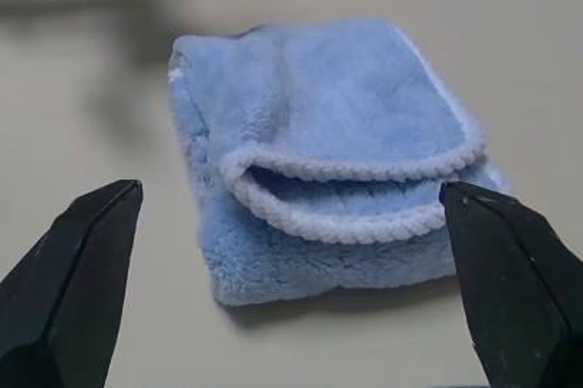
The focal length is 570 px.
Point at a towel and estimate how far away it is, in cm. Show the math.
Pixel: (310, 97)
Edges: (189, 174), (484, 137)
Apparent span = √((484 - 189)² + (174 - 137)²) = 297 px
Real span ≈ 11.7 cm
Depth = focal length × real span / apparent span = 570 × 11.7 / 297 = 22.5 cm
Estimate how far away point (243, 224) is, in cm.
19.2
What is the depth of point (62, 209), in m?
0.24
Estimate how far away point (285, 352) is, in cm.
19.0
